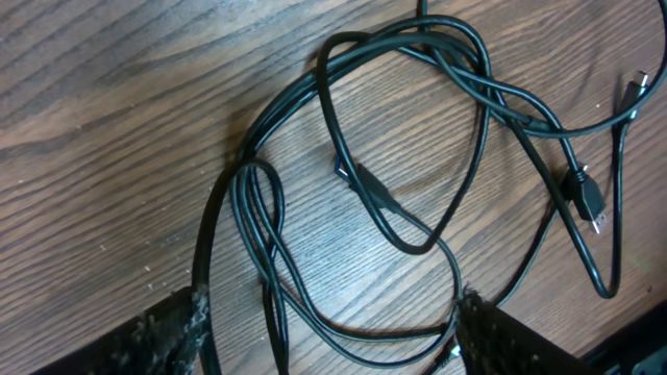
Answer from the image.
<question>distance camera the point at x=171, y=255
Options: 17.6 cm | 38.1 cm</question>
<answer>17.6 cm</answer>
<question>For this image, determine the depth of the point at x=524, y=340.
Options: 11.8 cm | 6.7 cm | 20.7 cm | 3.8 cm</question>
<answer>6.7 cm</answer>
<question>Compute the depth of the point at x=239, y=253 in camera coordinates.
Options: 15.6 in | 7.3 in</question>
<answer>7.3 in</answer>
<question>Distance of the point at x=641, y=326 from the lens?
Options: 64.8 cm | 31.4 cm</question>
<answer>31.4 cm</answer>
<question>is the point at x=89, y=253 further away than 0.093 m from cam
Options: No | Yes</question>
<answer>Yes</answer>
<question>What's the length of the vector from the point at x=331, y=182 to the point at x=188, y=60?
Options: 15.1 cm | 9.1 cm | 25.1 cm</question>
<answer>9.1 cm</answer>
